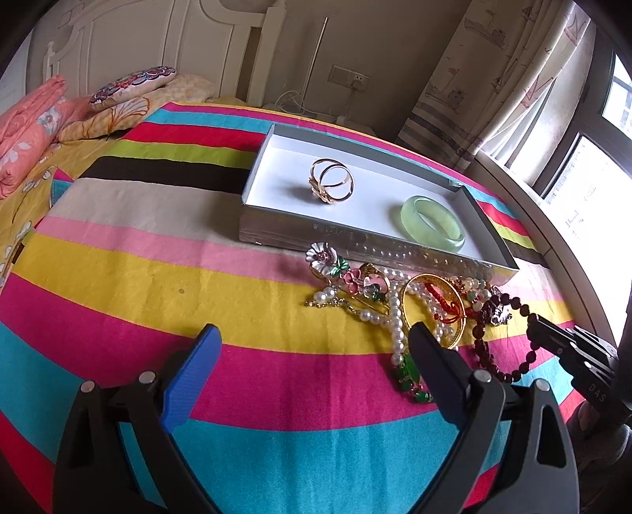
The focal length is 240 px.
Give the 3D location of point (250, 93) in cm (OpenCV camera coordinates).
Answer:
(-28.2, -72.6, 85.2)

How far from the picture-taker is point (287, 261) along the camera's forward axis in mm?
166

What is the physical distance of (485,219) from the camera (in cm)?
26.6

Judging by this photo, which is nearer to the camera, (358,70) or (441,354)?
(441,354)

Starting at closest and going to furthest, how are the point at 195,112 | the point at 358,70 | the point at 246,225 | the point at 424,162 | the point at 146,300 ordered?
the point at 146,300, the point at 246,225, the point at 195,112, the point at 424,162, the point at 358,70

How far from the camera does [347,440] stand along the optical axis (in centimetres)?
10.0

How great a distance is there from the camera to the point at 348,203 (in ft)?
0.749

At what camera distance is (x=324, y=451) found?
0.094m

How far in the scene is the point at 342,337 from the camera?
0.460 feet

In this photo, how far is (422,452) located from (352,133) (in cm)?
45.8

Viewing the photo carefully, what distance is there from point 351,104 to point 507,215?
859 mm

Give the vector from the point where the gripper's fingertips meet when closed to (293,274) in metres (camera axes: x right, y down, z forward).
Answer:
(-0.014, -0.026, 0.030)

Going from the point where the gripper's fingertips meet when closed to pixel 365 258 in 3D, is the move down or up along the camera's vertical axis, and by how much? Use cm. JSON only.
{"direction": "up", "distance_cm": 3.6}

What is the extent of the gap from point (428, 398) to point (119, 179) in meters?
0.315

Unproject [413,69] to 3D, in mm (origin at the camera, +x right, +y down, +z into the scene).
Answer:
(456, -882, 797)

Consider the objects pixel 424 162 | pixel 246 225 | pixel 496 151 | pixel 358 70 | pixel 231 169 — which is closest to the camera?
pixel 246 225

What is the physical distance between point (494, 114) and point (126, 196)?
0.829 m

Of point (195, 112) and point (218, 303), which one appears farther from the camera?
point (195, 112)

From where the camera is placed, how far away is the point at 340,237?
162mm

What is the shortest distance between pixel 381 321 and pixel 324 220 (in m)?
0.074

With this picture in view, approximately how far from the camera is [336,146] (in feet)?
0.908

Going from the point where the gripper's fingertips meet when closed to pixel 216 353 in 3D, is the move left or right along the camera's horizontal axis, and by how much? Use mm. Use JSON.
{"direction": "left", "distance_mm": 47}

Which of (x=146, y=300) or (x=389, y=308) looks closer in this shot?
(x=146, y=300)

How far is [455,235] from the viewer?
0.229 m

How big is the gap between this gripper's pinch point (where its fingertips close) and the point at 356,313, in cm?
3.3

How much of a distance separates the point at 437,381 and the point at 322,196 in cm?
17.2

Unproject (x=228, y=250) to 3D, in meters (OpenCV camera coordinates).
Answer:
(-0.058, -0.007, 0.158)
